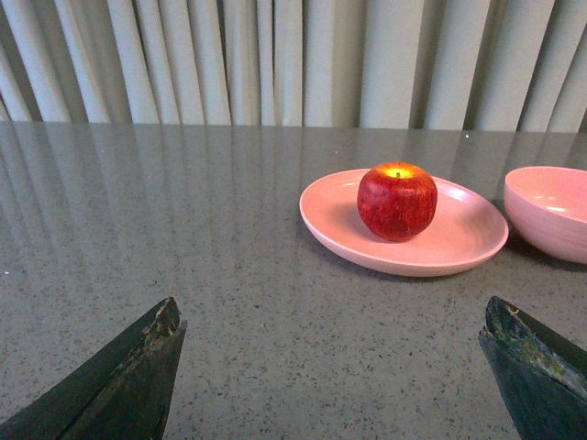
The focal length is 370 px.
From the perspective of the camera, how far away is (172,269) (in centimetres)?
31.0

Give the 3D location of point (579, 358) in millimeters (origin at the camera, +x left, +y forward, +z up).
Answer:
(-58, 73, -27)

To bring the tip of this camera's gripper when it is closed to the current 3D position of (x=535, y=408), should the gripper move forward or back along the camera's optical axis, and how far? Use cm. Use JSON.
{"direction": "back", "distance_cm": 2.1}

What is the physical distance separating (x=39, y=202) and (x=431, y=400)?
0.45 metres

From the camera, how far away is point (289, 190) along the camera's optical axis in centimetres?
46.0

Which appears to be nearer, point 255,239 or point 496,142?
point 255,239

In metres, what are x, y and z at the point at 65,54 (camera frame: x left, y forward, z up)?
(0.428, 0.682, 0.322)

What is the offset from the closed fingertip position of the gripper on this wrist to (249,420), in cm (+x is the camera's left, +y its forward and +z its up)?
(3.2, 9.3, -8.3)

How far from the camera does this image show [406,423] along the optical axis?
19.5 centimetres

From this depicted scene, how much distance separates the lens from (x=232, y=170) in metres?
0.52

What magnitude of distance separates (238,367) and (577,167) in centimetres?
60.7

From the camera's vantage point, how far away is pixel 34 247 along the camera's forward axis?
0.34 metres

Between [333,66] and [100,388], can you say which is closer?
[100,388]

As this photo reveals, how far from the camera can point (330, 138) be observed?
66.1 cm

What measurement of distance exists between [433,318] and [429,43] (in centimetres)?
58.6

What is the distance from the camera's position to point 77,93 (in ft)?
2.37

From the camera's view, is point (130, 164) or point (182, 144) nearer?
point (130, 164)

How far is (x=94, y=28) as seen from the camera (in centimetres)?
65.4

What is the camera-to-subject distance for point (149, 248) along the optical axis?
1.109ft

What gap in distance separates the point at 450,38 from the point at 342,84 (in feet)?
0.66

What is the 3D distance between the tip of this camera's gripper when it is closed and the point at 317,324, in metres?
0.16

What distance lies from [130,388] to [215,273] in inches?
9.25

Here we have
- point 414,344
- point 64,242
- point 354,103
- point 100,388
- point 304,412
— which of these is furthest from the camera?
point 354,103

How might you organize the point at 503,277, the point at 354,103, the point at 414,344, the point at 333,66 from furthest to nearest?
the point at 354,103, the point at 333,66, the point at 503,277, the point at 414,344

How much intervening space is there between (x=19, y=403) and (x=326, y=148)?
0.52m

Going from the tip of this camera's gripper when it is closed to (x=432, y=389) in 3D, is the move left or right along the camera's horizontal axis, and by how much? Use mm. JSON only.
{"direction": "right", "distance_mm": 73}

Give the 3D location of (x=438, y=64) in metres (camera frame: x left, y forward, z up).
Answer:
(-0.269, 0.670, 0.296)
